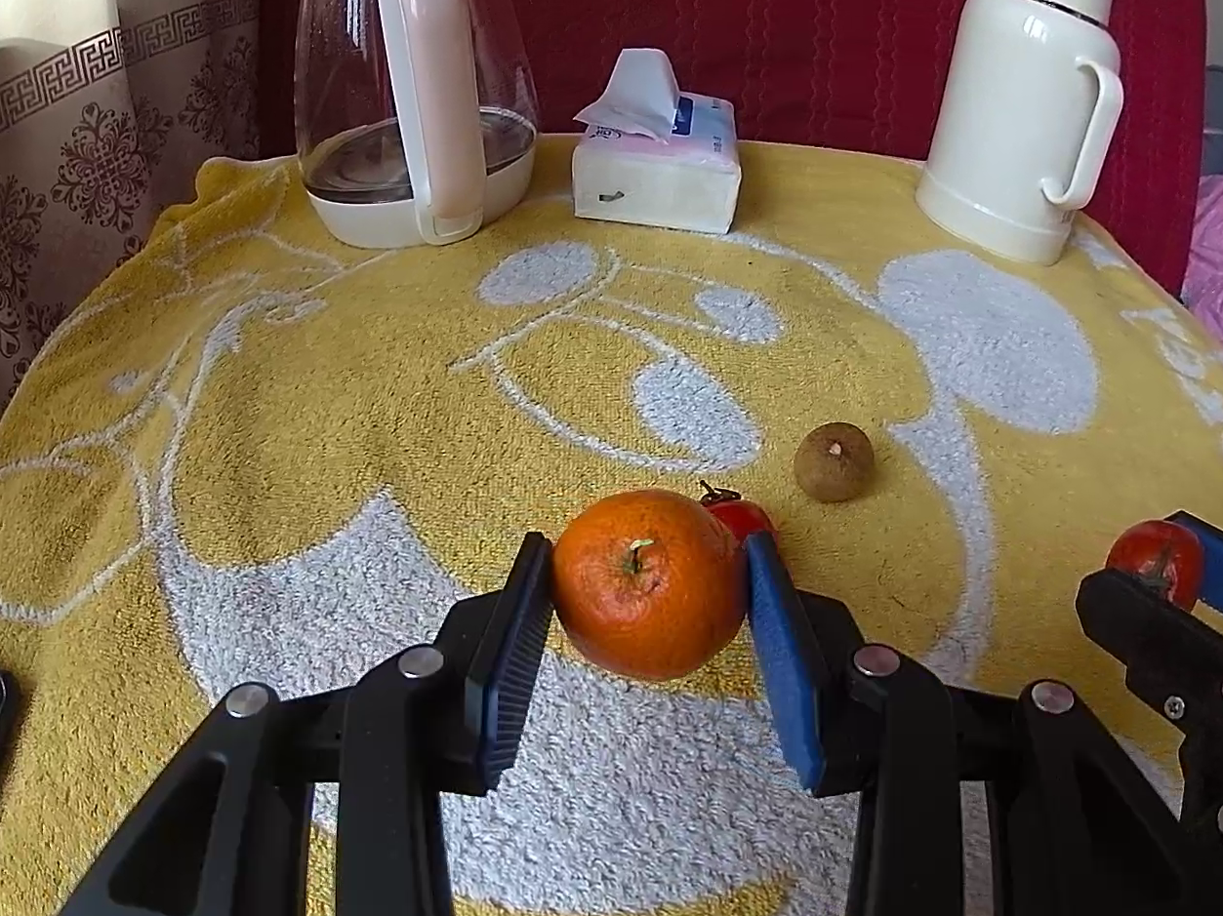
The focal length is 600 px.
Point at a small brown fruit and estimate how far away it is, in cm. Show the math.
Pixel: (835, 460)
Edges: (834, 422), (834, 501)
Apparent size = 501 - 422 = 79 px
Actual size: about 2.6 cm
Depth = focal length * actual size / apparent size = 600 * 2.6 / 79 = 19.7 cm
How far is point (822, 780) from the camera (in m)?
0.06
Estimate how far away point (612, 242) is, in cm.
31.8
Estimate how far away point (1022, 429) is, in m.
0.23
